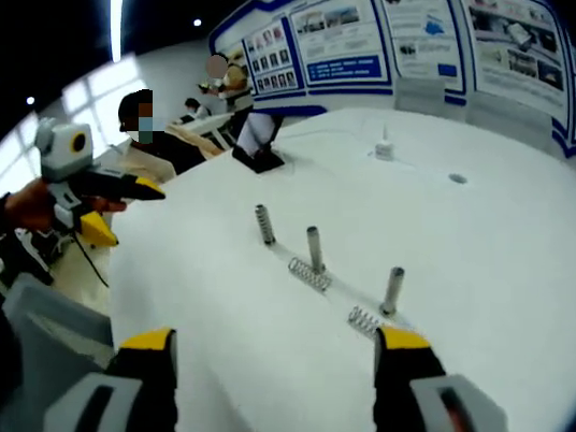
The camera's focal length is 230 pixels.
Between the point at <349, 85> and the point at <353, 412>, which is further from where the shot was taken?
point at <349, 85>
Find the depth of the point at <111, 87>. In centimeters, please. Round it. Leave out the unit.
260
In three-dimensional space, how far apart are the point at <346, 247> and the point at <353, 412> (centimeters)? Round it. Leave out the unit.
19
